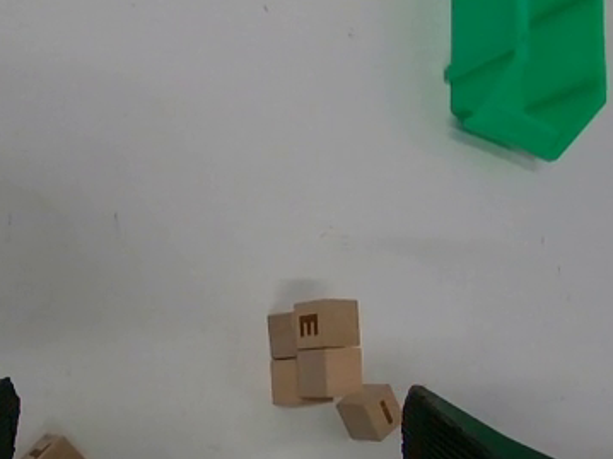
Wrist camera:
Is nudging the tower to the left in the camera frame the way to close the gap between it and the gripper? -> yes
Seen from the camera, would moving rightward make the gripper's sideways miss of the tower worse? -> no
